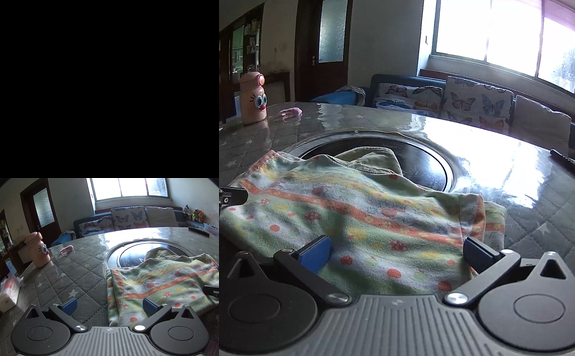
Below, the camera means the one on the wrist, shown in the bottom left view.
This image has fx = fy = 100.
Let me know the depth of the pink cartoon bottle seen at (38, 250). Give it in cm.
The depth is 33.1 cm.
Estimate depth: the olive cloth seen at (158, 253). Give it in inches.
The camera is 10.1 in from the olive cloth seen at (158, 253).
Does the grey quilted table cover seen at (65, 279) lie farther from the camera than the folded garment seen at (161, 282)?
Yes.
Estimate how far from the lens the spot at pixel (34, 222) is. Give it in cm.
That's 180.7 cm.
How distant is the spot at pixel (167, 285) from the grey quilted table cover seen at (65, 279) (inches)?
Straight line: 9.7 in.
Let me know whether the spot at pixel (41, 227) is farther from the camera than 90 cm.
Yes.
